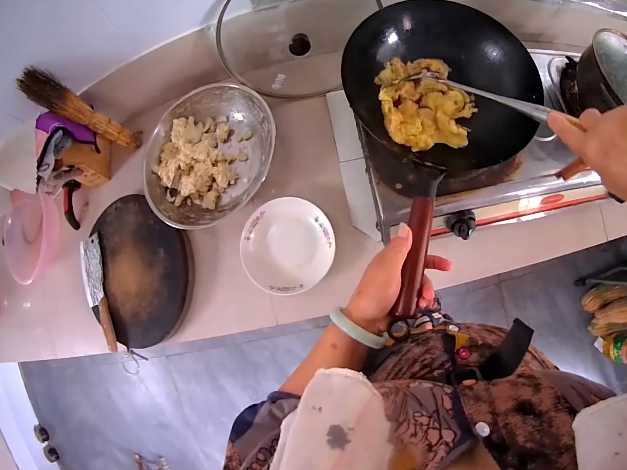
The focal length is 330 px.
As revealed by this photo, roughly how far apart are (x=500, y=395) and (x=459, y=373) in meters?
0.082

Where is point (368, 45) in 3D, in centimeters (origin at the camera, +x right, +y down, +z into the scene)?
(7.1, -29.7, 44.8)

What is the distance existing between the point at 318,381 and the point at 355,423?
50 millimetres

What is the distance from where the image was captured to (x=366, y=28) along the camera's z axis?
434 mm

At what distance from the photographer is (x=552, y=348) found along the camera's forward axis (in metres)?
1.076

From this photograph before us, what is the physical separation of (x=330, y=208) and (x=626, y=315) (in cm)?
134.0

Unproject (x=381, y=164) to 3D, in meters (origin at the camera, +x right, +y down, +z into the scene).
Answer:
(0.112, -0.119, 0.536)

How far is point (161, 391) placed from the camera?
1288mm

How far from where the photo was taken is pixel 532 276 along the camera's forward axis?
112.2 cm

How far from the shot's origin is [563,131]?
232mm

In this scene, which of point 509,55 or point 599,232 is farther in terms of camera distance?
point 599,232

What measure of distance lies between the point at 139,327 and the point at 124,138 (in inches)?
16.90

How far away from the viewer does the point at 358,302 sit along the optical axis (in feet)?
1.179

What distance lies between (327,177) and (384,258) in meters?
0.336

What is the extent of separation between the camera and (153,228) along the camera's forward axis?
647mm

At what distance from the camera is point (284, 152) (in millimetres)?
751

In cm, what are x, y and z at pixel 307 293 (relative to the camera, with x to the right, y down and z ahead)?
(-1.3, 11.0, 61.9)

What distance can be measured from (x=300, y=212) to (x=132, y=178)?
45.1cm

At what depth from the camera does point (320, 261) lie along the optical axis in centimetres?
61.5
